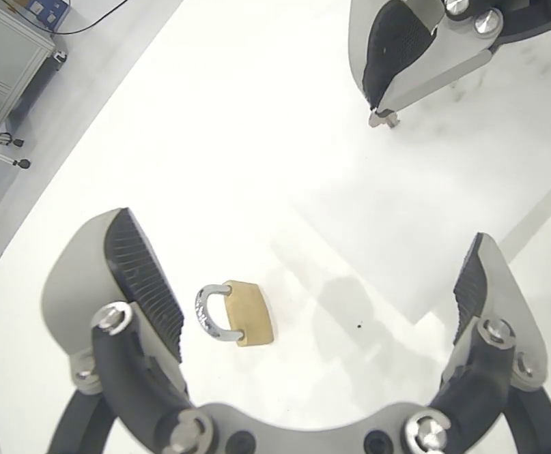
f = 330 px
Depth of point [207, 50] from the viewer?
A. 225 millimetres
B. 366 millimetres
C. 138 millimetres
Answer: B. 366 millimetres
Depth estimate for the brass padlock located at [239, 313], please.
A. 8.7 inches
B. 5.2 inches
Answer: A. 8.7 inches
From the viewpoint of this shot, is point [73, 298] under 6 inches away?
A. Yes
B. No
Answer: A. Yes
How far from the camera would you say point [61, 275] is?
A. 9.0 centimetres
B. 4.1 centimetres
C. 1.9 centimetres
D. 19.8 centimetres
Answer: A. 9.0 centimetres
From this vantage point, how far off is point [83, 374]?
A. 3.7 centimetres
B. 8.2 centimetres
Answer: B. 8.2 centimetres
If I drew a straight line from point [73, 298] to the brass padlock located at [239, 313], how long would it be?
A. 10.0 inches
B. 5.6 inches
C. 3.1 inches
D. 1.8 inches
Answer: B. 5.6 inches
